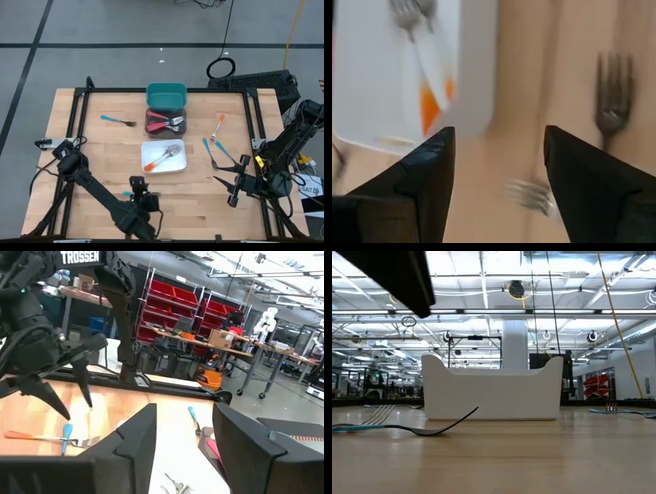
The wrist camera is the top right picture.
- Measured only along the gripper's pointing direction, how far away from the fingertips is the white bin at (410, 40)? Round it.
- 0.21 m
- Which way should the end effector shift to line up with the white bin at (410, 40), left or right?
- Left
